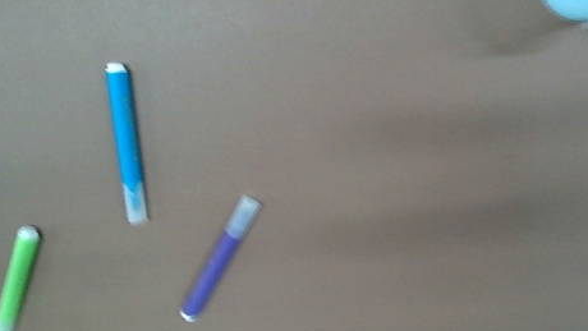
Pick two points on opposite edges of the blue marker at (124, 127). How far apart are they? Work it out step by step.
Physical span ≈ 13.7 cm
Edge pixels: (115, 63), (138, 224)
Span in pixels = √((138 − 115)² + (224 − 63)²) = 163 px
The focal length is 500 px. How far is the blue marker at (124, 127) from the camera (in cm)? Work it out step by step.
Distance from the camera = focal length × physical span ÷ span in pixels = 500 × 13.7 ÷ 163 = 42.0 cm
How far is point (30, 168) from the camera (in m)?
0.422
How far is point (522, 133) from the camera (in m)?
0.417
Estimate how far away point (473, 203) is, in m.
0.435
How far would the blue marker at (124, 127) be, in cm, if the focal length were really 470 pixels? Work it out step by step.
Distance from the camera = focal length × physical span ÷ span in pixels = 470 × 13.7 ÷ 163 = 39.5 cm
